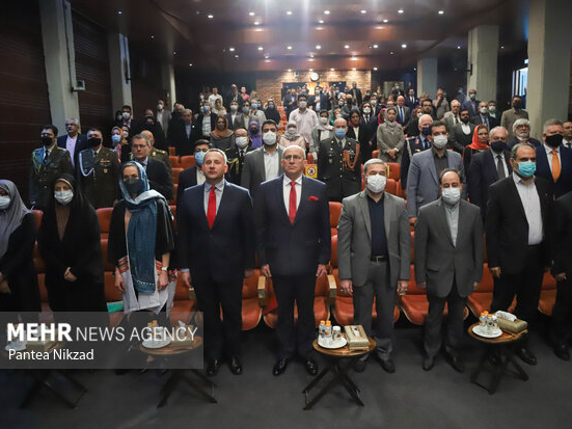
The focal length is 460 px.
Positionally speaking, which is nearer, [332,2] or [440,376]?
[440,376]

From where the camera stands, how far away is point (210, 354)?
3.46 m

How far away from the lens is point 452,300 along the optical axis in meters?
3.45

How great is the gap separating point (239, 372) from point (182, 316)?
2.50 ft

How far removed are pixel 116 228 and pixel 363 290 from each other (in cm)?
184

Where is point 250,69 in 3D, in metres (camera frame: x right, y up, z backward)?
(-1.63, 6.74, -21.30)

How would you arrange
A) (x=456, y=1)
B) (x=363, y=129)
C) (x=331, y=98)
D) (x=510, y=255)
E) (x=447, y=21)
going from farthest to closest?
(x=331, y=98), (x=447, y=21), (x=456, y=1), (x=363, y=129), (x=510, y=255)

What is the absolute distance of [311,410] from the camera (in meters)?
2.96

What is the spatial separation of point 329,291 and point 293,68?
1983cm

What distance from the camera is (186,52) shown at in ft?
51.2

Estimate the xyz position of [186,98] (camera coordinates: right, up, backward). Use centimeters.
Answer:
(-486, 567, -2247)

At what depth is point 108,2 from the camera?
30.4 ft

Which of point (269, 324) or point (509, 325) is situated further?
point (269, 324)

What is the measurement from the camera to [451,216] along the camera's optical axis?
3.39 meters

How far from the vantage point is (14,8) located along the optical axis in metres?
7.62

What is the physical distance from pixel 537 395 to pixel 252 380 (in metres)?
1.95

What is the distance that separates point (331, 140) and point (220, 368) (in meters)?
3.07

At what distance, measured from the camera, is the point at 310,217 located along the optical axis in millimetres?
3304

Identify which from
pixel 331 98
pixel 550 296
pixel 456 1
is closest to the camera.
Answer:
pixel 550 296

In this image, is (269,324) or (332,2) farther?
(332,2)

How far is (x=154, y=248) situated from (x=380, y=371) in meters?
1.90

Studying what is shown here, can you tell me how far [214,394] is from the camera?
3162 millimetres

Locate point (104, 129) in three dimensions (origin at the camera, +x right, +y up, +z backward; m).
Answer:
(-4.54, 2.13, -11.54)
